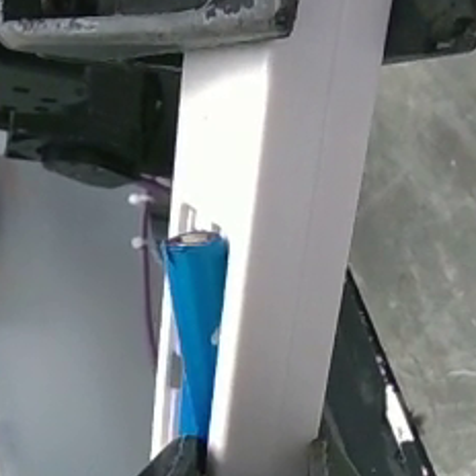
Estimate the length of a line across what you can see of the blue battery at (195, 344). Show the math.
Real size: about 3.5 cm
Edge pixels: (195, 232), (195, 435)
Apparent size = 435 - 232 = 203 px
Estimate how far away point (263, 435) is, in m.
0.14
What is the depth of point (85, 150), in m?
0.42
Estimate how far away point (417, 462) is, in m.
0.39
